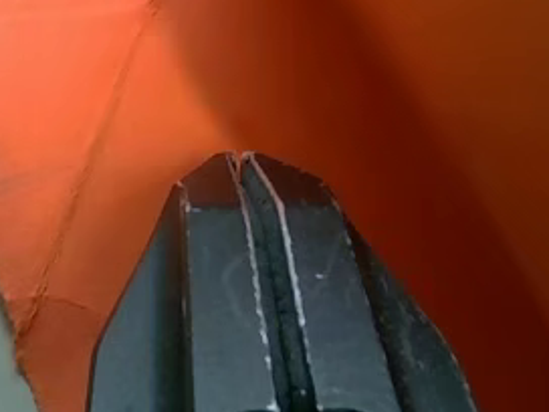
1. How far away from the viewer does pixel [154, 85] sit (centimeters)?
10.6
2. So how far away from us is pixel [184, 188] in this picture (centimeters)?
8.1
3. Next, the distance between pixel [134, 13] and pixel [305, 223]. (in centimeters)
5.1
